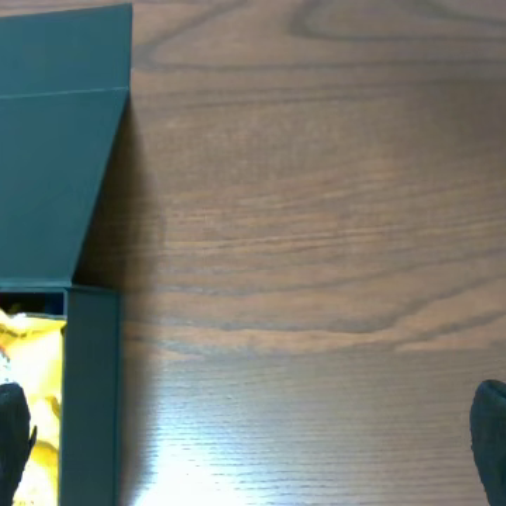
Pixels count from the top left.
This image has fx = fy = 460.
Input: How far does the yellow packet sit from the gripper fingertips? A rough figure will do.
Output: 23 cm.
